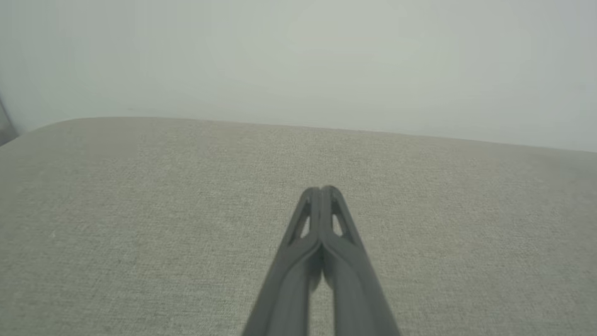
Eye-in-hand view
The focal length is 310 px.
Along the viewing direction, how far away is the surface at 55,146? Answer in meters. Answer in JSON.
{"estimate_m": 0.397}
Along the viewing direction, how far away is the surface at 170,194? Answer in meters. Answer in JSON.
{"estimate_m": 0.305}
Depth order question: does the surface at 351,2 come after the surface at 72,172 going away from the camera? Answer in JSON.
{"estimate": true}
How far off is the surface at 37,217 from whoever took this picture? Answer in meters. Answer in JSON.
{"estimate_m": 0.280}
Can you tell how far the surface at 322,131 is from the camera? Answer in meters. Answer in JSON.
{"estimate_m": 0.452}
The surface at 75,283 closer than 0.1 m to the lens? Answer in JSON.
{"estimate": false}
